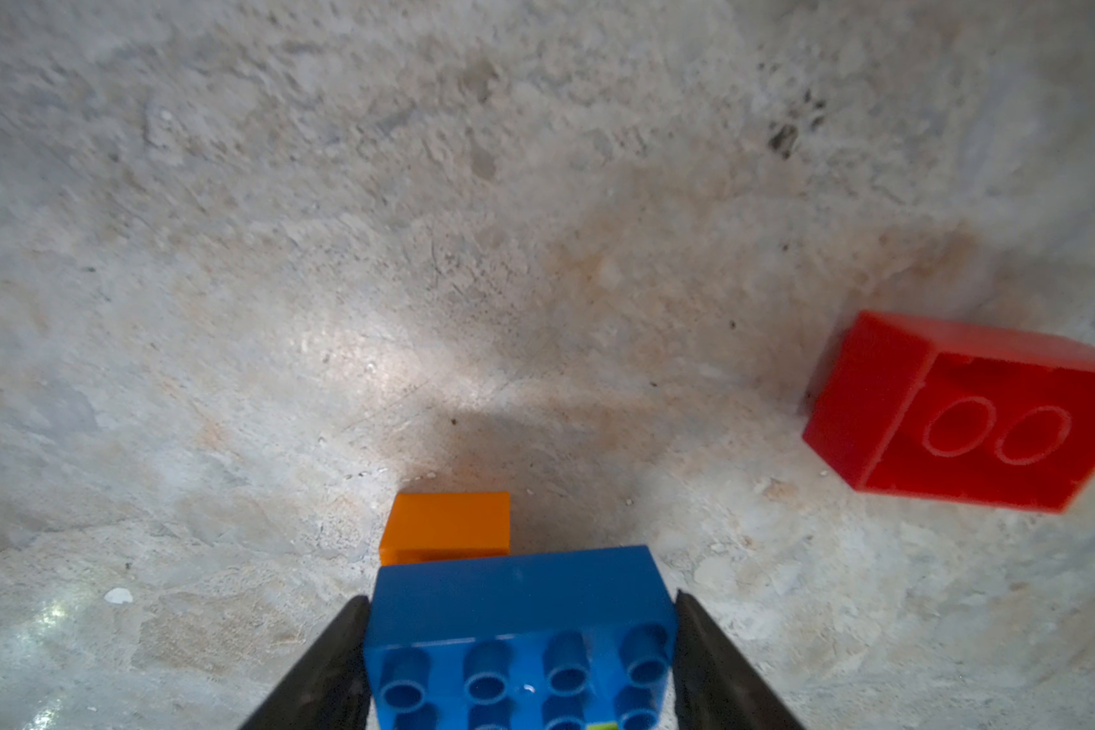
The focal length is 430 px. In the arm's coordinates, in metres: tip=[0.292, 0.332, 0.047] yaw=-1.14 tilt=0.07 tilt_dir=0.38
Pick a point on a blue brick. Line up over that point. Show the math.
Blue brick: at (513, 642)
Spot straight below the gripper: (516, 613)
Gap right in the image ≈ -0.001 m
Gap up in the image ≈ 0.009 m, after correcting for the viewing angle (in raw pixels, the point is below the landing spot)
Image right, in the arm's axes = (cos(yaw), sin(yaw)) = (cos(-1.14), sin(-1.14)) = (0.418, -0.909)
Image up, in the arm's axes = (-sin(yaw), cos(yaw)) = (0.909, 0.418)
Move = gap right × image right + gap up × image up = -0.001 × (0.418, -0.909) + 0.009 × (0.909, 0.418) = (0.008, 0.005) m
Target = tip + move = (0.292, 0.332) + (0.008, 0.005) = (0.300, 0.337) m
Distance to move = √(0.008² + 0.005²) = 0.009 m
Lined up to begin with (within 0.02 m)? 0.009 < 0.02, so yes
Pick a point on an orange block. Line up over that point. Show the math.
Orange block: at (440, 527)
Spot straight below the gripper: (516, 613)
Gap right in the image ≈ -0.020 m
Gap up in the image ≈ 0.007 m
Image right, in the arm's axes = (cos(yaw), sin(yaw)) = (cos(-1.14), sin(-1.14)) = (0.418, -0.909)
Image up, in the arm's axes = (-sin(yaw), cos(yaw)) = (0.909, 0.418)
Move = gap right × image right + gap up × image up = -0.020 × (0.418, -0.909) + 0.007 × (0.909, 0.418) = (-0.002, 0.021) m
Target = tip + move = (0.292, 0.332) + (-0.002, 0.021) = (0.290, 0.353) m
Distance to move = √((-0.002)² + 0.021²) = 0.021 m
Lined up to begin with (within 0.02 m)? 0.021 ≥ 0.02, so no
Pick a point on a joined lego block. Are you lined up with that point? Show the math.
Joined lego block: at (963, 412)
Spot straight below the gripper: (516, 613)
Gap right in the image ≈ 0.092 m
Gap up in the image ≈ 0.041 m
Image right, in the arm's axes = (cos(yaw), sin(yaw)) = (cos(-1.14), sin(-1.14)) = (0.418, -0.909)
Image up, in the arm's axes = (-sin(yaw), cos(yaw)) = (0.909, 0.418)
Move = gap right × image right + gap up × image up = 0.092 × (0.418, -0.909) + 0.041 × (0.909, 0.418) = (0.076, -0.066) m
Target = tip + move = (0.292, 0.332) + (0.076, -0.066) = (0.368, 0.266) m
Distance to move = √(0.076² + (-0.066)²) = 0.101 m
Lined up (within 0.02 m)? 0.101 ≥ 0.02, so no
